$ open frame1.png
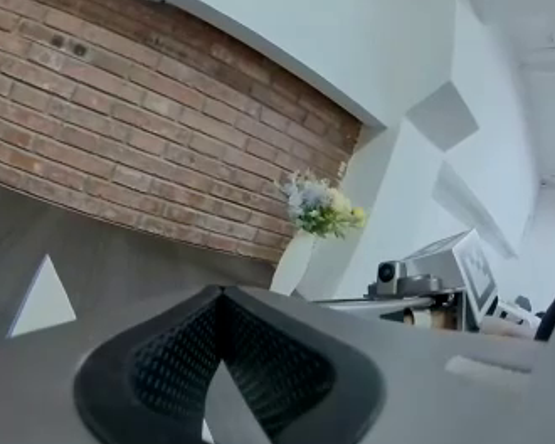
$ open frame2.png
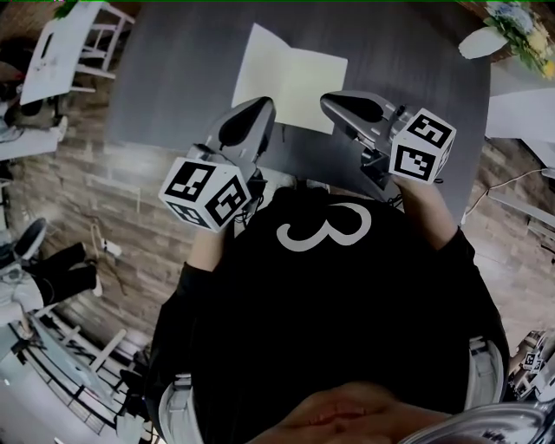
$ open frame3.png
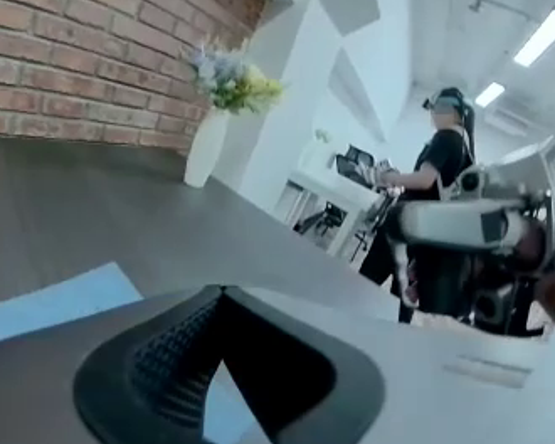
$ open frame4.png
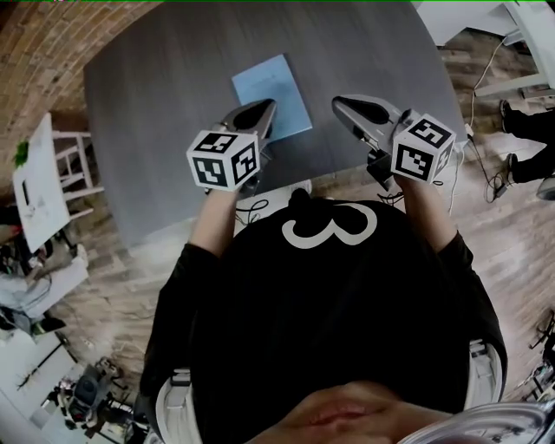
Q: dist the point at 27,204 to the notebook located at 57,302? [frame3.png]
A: 0.19 m
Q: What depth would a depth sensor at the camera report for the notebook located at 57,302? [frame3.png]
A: 0.20 m
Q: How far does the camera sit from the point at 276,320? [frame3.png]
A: 0.09 m
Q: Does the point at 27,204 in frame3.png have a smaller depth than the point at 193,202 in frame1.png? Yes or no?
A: yes
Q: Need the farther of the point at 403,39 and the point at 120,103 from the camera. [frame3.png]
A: the point at 403,39
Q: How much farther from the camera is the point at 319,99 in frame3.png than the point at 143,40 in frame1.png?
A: 0.61 m
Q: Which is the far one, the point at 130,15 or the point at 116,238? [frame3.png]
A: the point at 130,15
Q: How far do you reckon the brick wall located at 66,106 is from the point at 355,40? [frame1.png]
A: 0.94 m
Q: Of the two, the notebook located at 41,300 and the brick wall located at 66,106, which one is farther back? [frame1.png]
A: the brick wall
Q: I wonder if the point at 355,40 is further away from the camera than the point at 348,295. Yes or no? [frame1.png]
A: no
